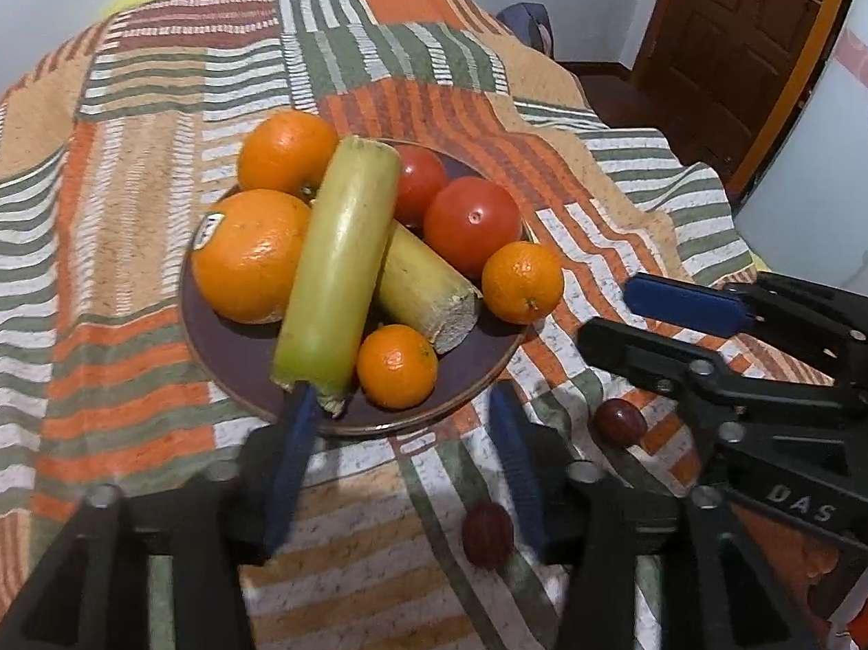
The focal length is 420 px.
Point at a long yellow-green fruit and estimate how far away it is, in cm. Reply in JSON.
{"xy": [353, 210], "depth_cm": 16.7}
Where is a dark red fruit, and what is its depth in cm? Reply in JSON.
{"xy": [486, 526], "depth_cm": 13.9}
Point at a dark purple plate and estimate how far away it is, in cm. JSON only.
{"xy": [234, 353], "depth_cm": 19.1}
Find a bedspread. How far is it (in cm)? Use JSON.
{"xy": [66, 362], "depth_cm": 18.0}
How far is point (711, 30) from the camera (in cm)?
123.9
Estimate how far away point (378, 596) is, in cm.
13.0
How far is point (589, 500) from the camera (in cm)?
6.8
